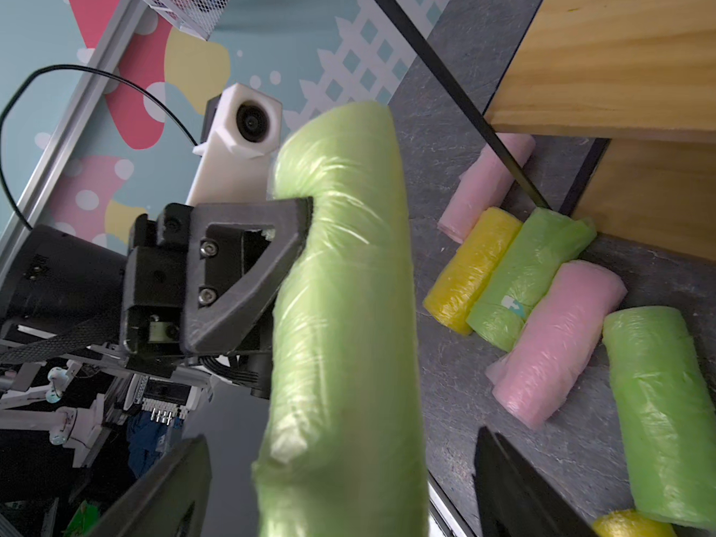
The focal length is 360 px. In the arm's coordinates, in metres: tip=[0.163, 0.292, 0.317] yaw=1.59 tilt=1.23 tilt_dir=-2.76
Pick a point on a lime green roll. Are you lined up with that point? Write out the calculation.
Lime green roll: pixel (342, 338)
Spot straight below the gripper: (338, 466)
Error right in the picture ≈ 0.012 m
Error up in the picture ≈ 0.026 m
Picture right, in the arm's axes = (cos(yaw), sin(yaw)) = (cos(1.59), sin(1.59)) = (-0.019, 1.000)
Picture up, in the arm's axes = (-sin(yaw), cos(yaw)) = (-1.000, -0.019)
Move = error right × picture right + error up × picture up = 0.012 × (-0.019, 1.000) + 0.026 × (-1.000, -0.019) = (-0.026, 0.012) m
Goal = tip + move = (0.163, 0.292) + (-0.026, 0.012) = (0.137, 0.304) m
Distance to move = √((-0.026)² + 0.012²) = 0.029 m
Lined up (within 0.02 m)? 0.029 ≥ 0.02, so no
